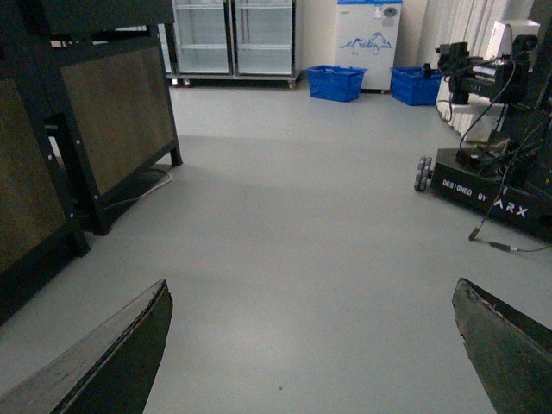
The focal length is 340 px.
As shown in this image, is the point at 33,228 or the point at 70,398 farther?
the point at 33,228

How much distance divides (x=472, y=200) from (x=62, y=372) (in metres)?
1.353

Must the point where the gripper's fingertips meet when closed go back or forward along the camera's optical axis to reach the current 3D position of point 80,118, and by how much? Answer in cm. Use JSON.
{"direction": "forward", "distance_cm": 92.5}

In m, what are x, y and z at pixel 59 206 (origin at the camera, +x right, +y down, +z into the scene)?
(-0.633, -0.014, 0.991)

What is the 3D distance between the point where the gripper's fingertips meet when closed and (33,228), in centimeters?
104.8

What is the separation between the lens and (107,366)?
0.226 ft

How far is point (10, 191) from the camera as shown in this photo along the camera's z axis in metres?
0.843

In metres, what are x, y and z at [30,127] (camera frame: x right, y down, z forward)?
(-0.638, -0.218, 0.883)

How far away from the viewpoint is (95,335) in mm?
73

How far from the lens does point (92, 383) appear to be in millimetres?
65

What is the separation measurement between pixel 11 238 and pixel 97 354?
1.008m

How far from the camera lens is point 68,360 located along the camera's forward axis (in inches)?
2.70

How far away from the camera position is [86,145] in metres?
1.056

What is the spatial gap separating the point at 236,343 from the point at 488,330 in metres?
0.793

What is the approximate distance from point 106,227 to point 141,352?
4.128ft

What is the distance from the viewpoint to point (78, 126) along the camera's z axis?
1.020 metres

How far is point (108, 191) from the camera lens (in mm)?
1174

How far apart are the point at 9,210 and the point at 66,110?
1.052ft

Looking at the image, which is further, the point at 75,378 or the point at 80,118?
the point at 80,118

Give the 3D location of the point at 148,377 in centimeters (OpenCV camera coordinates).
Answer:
(-3.2, 4.2, 8.5)

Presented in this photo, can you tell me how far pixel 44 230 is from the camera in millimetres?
947

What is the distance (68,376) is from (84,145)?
3.779 feet

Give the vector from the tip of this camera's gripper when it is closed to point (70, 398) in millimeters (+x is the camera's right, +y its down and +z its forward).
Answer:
(-44, 10, -40)
